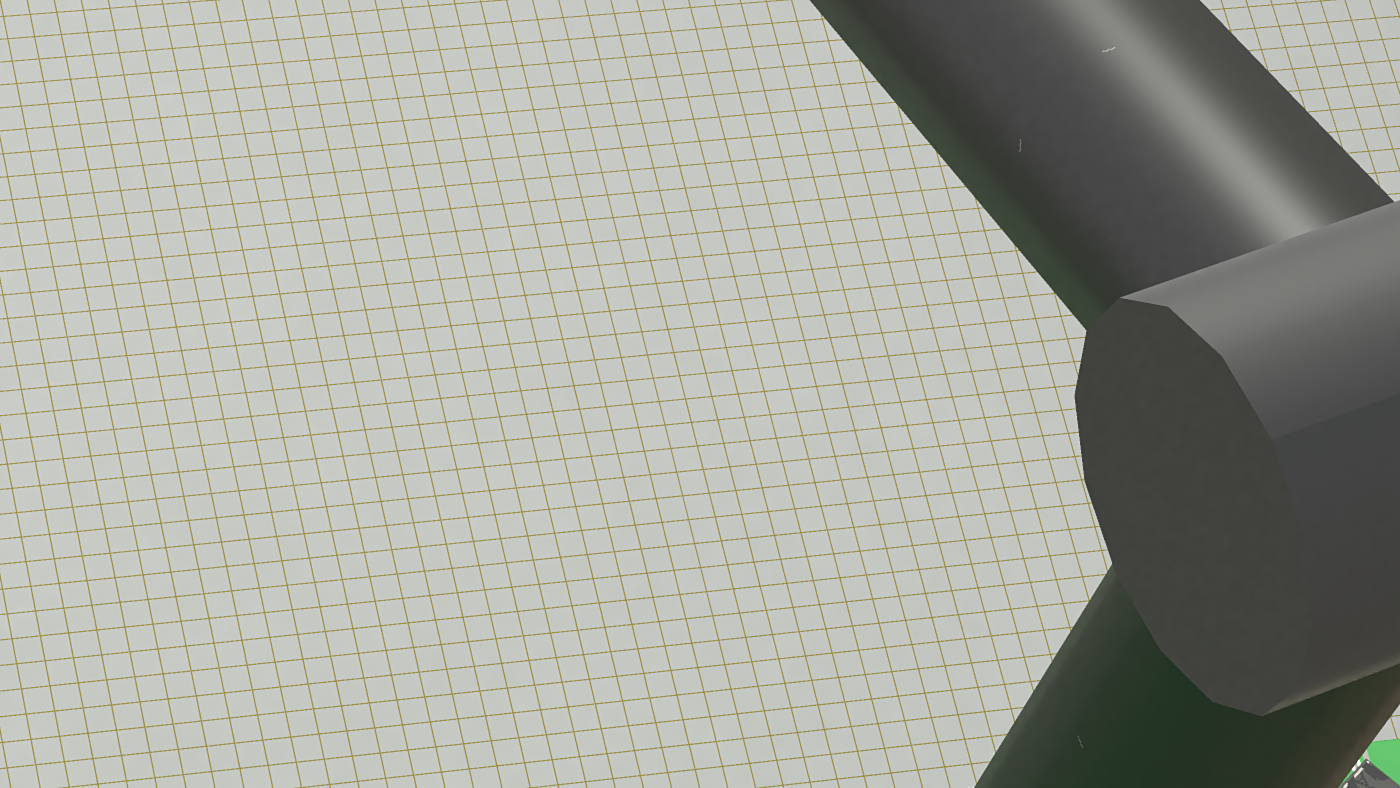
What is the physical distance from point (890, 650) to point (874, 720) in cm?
3.5

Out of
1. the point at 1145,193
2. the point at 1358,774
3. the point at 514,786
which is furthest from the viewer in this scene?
the point at 514,786

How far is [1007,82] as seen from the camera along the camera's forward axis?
0.958 metres

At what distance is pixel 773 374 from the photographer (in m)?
2.737

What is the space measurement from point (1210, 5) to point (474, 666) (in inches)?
19.58

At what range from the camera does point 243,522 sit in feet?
8.696

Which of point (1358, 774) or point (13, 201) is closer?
point (1358, 774)

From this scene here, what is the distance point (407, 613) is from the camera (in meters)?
2.642

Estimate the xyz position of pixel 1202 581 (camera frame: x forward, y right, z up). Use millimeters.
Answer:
(879, 69, -26)

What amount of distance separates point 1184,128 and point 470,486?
69.50 inches

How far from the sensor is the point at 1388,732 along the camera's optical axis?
2.700 meters

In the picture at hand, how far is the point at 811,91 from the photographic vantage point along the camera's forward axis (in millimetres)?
2818

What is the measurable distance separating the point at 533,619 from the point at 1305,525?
181.1 centimetres

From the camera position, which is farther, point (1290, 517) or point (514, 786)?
point (514, 786)

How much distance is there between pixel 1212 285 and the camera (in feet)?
2.852

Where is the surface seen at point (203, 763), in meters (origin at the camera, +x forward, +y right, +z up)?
(2.588, -0.200, -0.149)

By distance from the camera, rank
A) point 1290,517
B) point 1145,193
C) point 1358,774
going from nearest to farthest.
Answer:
1. point 1290,517
2. point 1145,193
3. point 1358,774

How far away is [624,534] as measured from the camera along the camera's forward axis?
2.681 m

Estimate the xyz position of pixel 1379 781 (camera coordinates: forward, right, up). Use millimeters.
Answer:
(1585, 168, -96)

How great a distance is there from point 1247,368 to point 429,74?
1.946 metres

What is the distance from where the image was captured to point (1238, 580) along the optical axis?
34.24 inches

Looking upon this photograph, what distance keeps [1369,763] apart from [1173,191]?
692mm
